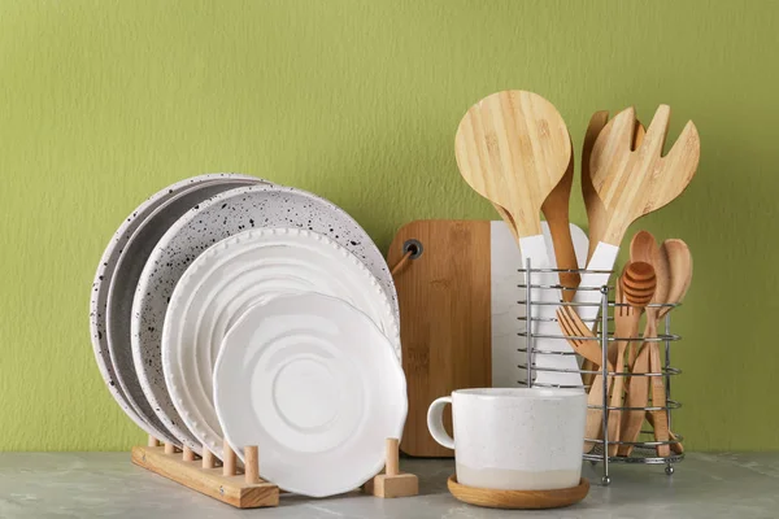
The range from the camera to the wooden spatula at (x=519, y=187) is 123 cm.
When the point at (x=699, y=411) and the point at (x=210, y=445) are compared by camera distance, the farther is the point at (x=699, y=411).
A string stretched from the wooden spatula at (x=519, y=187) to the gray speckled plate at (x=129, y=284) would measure 31 cm.
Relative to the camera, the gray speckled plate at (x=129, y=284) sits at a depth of 123 cm.
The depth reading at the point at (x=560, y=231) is 126 cm.
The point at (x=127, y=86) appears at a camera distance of 132 cm.
